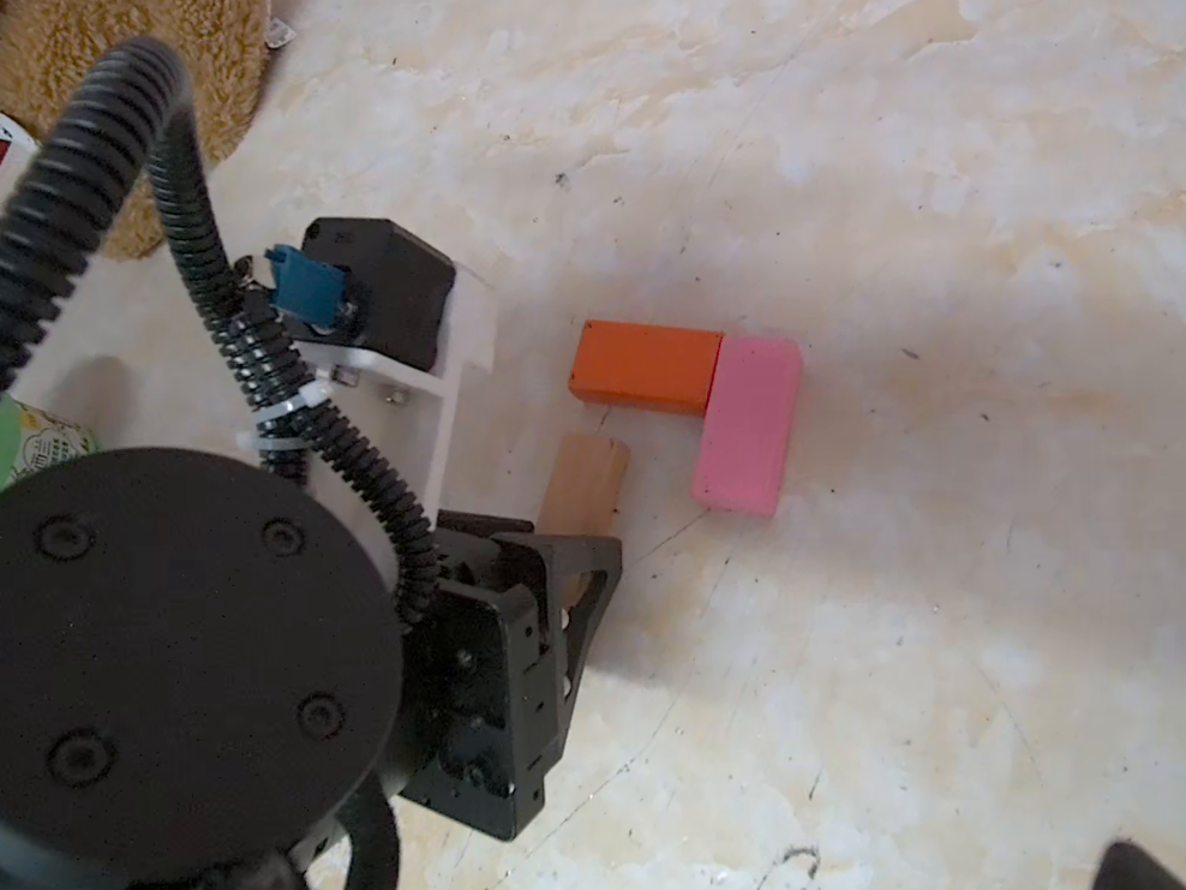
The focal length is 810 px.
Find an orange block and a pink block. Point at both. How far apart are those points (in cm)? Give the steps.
Orange block: at (639, 365), depth ≈ 31.5 cm
Pink block: at (759, 365), depth ≈ 29.9 cm
Gap in the image plane ≈ 4.5 cm
Depth gap = 31.5 - 29.9 = 1.6 cm
Total distance = √(gap in the image plane² + depth gap²) = √(4.5² + 1.6²) = 4.8 cm
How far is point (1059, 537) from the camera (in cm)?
26.1
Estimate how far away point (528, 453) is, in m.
0.338
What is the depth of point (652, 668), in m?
0.293
